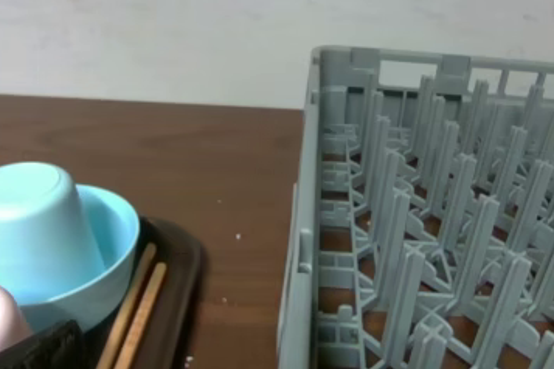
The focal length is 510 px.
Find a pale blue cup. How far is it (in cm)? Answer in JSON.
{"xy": [33, 251], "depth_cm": 26.2}
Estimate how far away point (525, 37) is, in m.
0.586
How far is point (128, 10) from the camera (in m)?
0.551
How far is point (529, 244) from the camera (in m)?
0.393
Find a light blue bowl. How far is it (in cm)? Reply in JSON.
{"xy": [84, 304], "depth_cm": 27.1}
